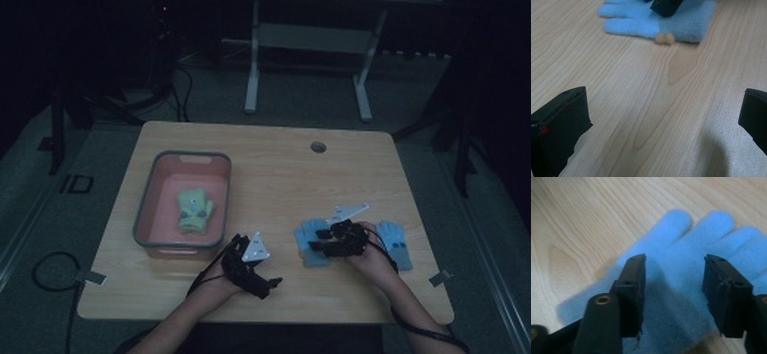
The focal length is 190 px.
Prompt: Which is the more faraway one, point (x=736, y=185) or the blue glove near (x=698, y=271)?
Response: Point (x=736, y=185)

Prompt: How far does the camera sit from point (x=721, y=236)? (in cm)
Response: 11.0 centimetres

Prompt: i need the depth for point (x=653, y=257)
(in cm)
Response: 10.7 centimetres

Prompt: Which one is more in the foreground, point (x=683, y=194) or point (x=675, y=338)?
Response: Point (x=675, y=338)

